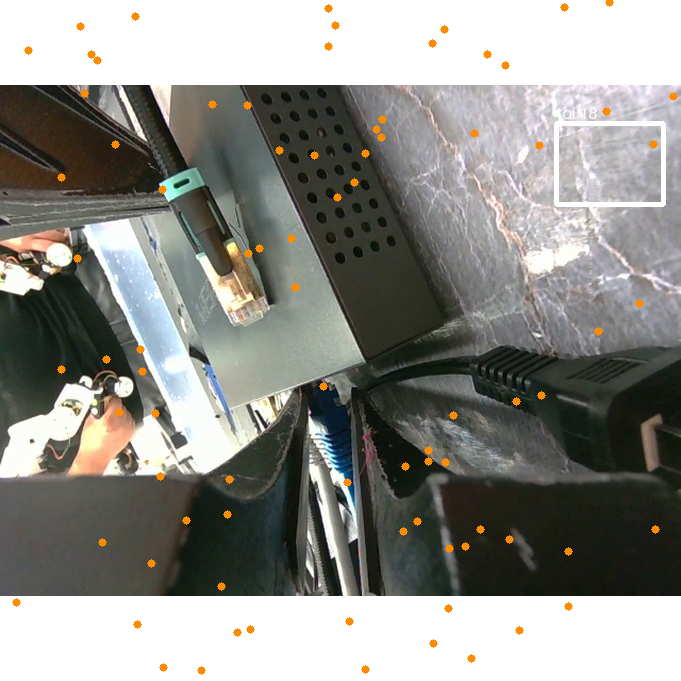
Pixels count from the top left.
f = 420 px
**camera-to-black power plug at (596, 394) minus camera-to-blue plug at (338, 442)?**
-81 millimeters

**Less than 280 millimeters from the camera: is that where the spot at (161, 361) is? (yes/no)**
no

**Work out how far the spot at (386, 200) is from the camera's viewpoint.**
105 millimeters

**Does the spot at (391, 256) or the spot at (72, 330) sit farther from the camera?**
the spot at (72, 330)

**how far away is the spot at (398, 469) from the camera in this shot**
79 millimeters

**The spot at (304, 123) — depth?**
99 millimeters

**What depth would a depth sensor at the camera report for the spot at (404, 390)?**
141 millimeters

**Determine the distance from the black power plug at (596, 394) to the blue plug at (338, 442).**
94 millimeters

